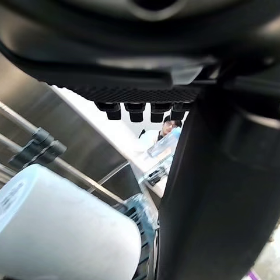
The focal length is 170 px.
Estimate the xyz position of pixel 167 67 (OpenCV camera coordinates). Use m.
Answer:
(0.008, -0.020, 0.048)

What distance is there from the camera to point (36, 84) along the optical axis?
0.920 ft

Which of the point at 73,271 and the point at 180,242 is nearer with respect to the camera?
the point at 180,242

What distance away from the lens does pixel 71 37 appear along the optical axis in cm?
4.3

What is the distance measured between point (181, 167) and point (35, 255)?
0.118 meters

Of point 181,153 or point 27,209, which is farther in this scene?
point 27,209

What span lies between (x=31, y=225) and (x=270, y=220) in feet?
0.443

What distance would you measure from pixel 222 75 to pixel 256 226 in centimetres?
4.3

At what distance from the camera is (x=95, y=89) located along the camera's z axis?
0.068 m

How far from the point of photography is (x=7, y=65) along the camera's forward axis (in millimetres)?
258

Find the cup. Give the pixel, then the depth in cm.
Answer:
[52,234], 12.3 cm

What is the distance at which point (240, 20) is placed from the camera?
0.036 metres

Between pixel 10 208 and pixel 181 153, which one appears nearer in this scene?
pixel 181 153

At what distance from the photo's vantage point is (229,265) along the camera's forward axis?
2.05 inches

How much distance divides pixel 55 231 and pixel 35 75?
11.6 cm

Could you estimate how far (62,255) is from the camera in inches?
4.80

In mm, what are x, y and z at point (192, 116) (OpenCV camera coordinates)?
(19, -8, 61)

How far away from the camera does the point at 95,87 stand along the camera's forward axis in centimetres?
6.3
